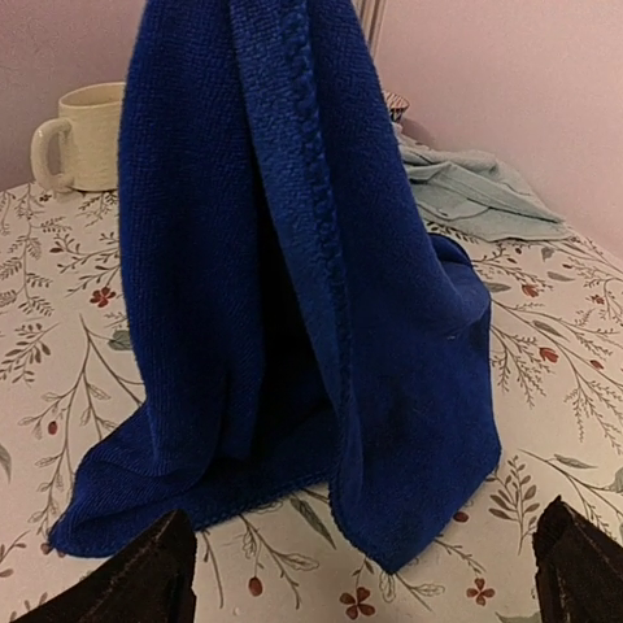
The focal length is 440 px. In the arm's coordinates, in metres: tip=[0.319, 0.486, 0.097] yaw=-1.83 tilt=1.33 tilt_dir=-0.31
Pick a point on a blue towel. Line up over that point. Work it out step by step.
Blue towel: pixel (275, 107)
Where the gripper would land: (330, 609)
Offset right in the image ~ -0.030 m
Offset up in the image ~ 0.053 m
Image right, in the arm's axes = (cos(yaw), sin(yaw)) = (cos(-1.83), sin(-1.83)) = (-0.256, -0.967)
Image up, in the arm's axes = (-sin(yaw), cos(yaw)) = (0.967, -0.256)
Move = offset right * image right + offset up * image up = -0.030 * (-0.256, -0.967) + 0.053 * (0.967, -0.256) = (0.059, 0.015) m
Goal = tip + move = (0.319, 0.486) + (0.059, 0.015) = (0.378, 0.501) m
Length of the move = sqrt(0.059**2 + 0.015**2) = 0.061 m
Lined up already (within 0.02 m)? 0.061 >= 0.02, so no
